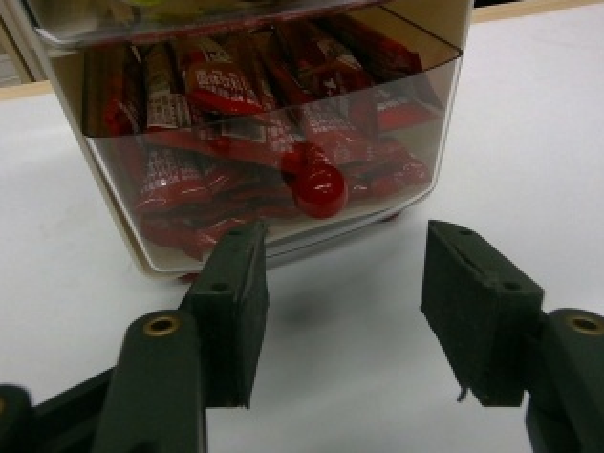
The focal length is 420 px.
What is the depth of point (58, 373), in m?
0.148
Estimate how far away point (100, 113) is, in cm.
12.2
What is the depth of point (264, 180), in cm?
14.4
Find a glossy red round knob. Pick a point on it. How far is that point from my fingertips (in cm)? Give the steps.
Where the fingertips would meet: pixel (351, 247), depth ≈ 11.2 cm
Glossy red round knob: pixel (318, 188), depth ≈ 12.6 cm
Ahead = object depth - fingertip depth = 12.6 - 11.2 = 1.4 cm
Right of the fingertips ≈ -0.9 cm
Down from the fingertips ≈ -1.7 cm
Straight-line distance = √(ahead² + right² + down²) = √(1.4² + (-0.9)² + (-1.7)²) = 2.4 cm
